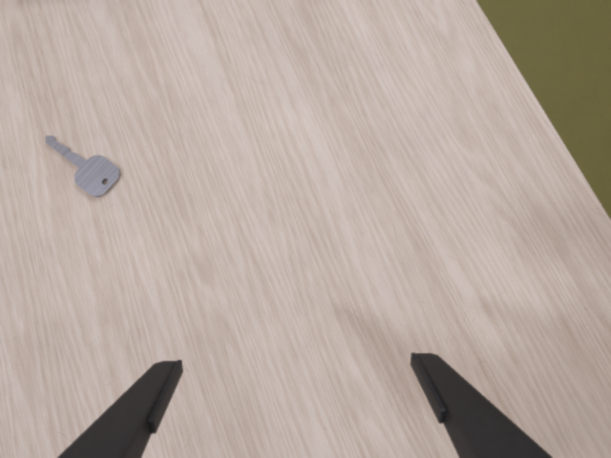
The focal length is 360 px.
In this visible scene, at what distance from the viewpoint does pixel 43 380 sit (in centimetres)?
19.9

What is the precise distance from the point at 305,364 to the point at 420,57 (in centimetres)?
21.6

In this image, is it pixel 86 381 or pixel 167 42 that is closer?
pixel 86 381

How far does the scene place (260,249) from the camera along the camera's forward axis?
218 mm

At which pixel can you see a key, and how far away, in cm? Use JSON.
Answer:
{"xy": [90, 170], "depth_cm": 22.4}

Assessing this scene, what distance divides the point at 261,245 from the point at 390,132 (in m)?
0.11

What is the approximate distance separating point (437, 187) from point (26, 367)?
26.0 cm

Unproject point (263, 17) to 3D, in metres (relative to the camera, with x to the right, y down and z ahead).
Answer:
(-0.030, -0.149, 0.256)

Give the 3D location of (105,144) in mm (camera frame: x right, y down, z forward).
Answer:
(-127, -54, 231)

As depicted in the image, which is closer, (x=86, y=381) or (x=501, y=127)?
(x=86, y=381)

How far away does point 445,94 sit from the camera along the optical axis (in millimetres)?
245

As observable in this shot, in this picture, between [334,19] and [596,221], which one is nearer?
[596,221]

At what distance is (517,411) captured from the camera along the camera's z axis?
7.89 inches

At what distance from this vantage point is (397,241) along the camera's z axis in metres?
0.22

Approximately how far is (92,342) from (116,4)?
22.8 cm

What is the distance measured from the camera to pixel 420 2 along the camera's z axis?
0.26 metres

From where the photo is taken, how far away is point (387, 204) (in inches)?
8.91

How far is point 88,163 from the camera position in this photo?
225mm
